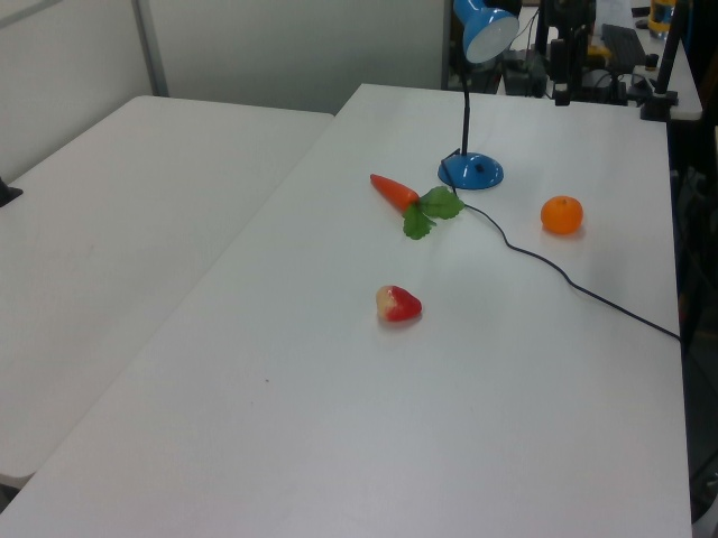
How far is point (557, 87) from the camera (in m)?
1.04
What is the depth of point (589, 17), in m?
1.00
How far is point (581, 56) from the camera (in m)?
1.08
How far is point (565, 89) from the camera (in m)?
1.03
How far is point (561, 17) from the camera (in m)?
1.00
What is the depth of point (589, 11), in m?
1.00
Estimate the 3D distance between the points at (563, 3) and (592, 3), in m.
0.04
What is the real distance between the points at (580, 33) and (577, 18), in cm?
6.6
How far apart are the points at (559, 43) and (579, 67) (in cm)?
12.7
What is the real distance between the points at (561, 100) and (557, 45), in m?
0.09
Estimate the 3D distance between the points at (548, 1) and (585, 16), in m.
0.06
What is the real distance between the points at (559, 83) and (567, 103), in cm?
3.6
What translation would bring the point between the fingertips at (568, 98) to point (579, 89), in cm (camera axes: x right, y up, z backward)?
2.6, 2.1, -2.6
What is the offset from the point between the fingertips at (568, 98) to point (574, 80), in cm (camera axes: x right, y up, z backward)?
1.8, 3.5, -2.3
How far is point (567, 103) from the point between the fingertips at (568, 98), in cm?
4.8
